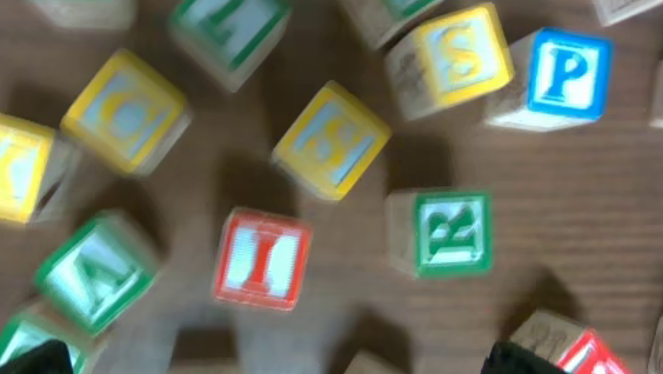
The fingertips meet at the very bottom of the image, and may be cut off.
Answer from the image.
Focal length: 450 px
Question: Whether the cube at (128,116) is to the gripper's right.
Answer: No.

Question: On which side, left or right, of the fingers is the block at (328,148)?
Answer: right

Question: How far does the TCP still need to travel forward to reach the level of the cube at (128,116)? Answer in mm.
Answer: 79

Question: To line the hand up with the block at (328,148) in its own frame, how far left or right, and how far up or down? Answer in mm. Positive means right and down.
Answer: [20, -22]

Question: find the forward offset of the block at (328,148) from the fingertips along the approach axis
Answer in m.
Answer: 0.081

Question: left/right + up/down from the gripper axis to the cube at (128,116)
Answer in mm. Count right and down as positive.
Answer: [-49, -34]

